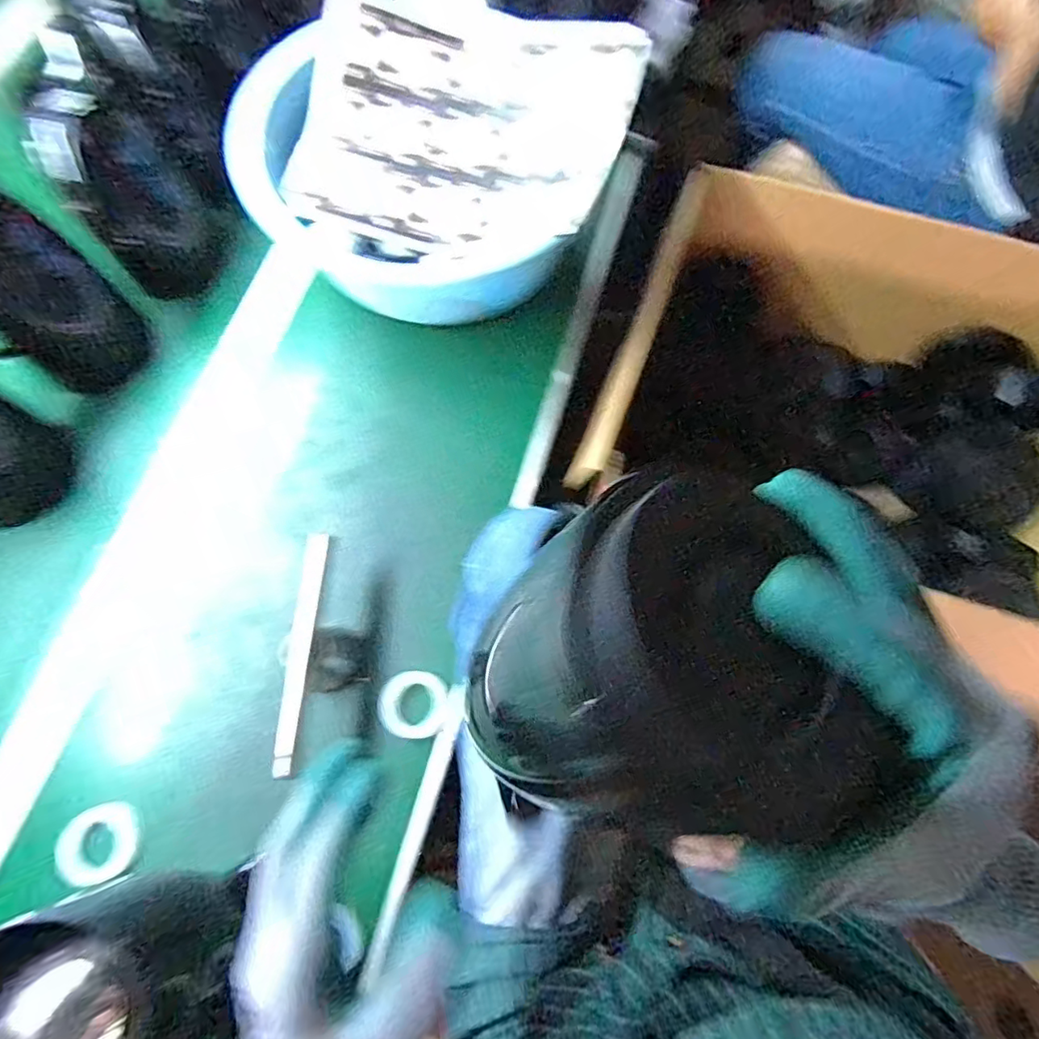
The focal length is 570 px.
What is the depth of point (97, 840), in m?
0.463
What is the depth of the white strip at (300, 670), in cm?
47.9
